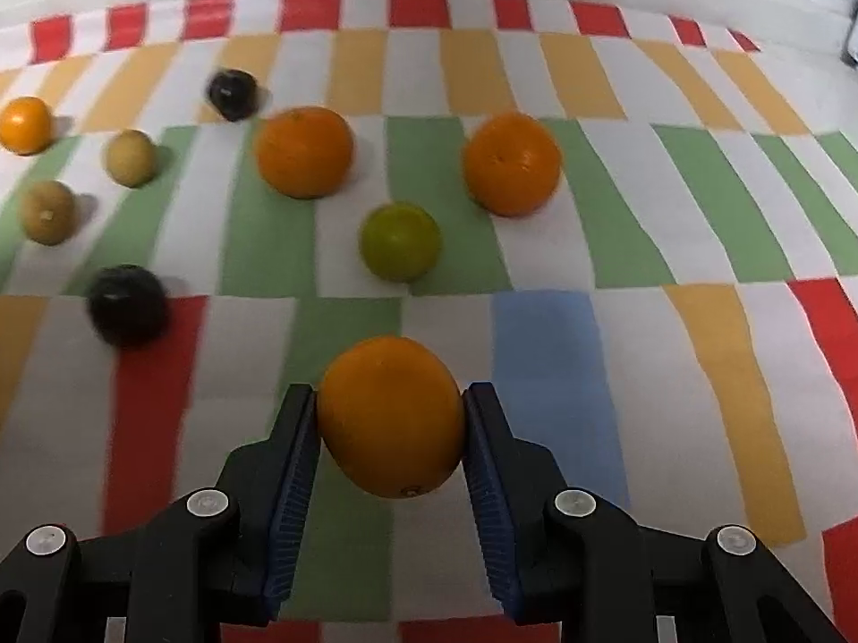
To centre the striped cloth @ (739, 218) in the shot, which way should the camera pan, right or left?

Right.

If this photo were rotated 180 degrees, which would then sit nearer the top edge, the orange @ (393, 414) or the green fruit @ (400, 242)?

The orange.

If a grayscale depth render shows close things white and distant things black, which would be blacker, the green fruit @ (400, 242) or the orange @ (393, 414)?

The green fruit.

